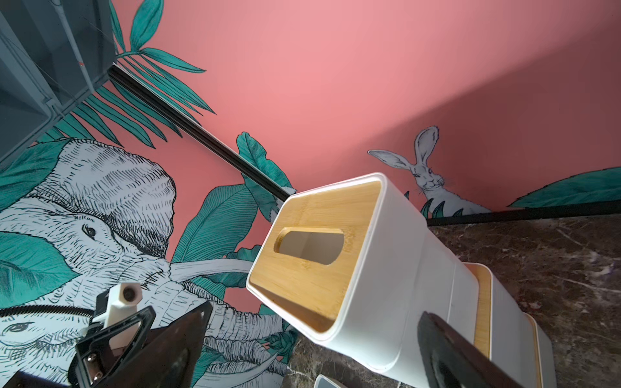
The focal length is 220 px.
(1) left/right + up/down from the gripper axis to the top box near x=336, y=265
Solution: The alignment correction needed for the top box near x=336, y=265 in the tool frame is 20 mm right and 25 mm down.
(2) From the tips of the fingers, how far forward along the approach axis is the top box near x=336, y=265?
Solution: For the fingertips to be even with the top box near x=336, y=265, the arm must advance 61 mm.
